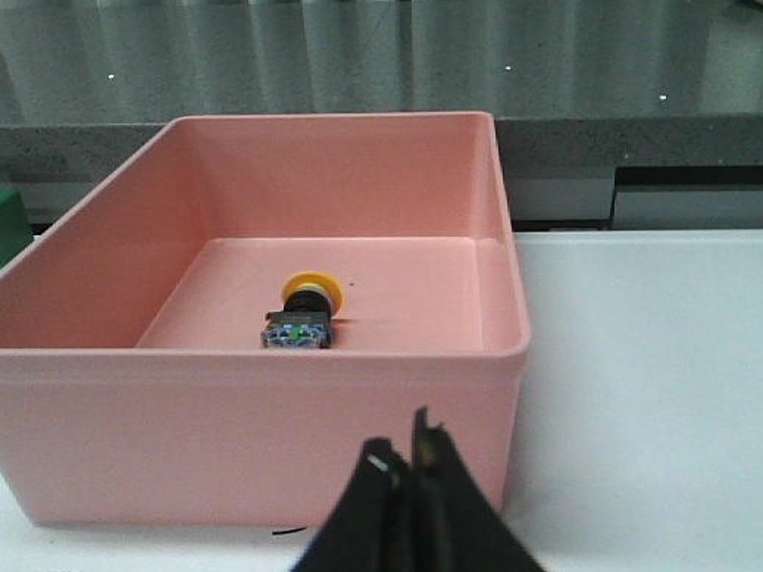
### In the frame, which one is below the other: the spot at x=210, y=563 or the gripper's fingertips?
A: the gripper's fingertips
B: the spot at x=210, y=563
B

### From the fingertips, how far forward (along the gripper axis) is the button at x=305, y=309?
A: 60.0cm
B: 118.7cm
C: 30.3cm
C

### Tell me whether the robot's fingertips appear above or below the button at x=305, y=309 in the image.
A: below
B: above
A

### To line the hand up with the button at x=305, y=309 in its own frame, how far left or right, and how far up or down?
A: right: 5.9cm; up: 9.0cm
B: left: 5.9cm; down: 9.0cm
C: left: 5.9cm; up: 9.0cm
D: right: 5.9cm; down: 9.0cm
B

